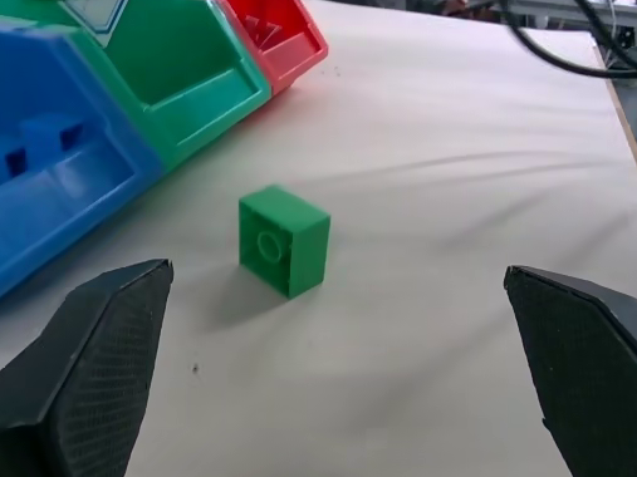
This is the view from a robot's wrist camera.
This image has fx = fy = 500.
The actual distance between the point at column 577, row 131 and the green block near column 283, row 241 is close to 0.286 m.
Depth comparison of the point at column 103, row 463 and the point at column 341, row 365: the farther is the point at column 341, row 365.
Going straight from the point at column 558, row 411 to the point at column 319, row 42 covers 0.359 m.
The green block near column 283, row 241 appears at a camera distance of 0.183 m.
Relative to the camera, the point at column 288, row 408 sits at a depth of 0.148 m.
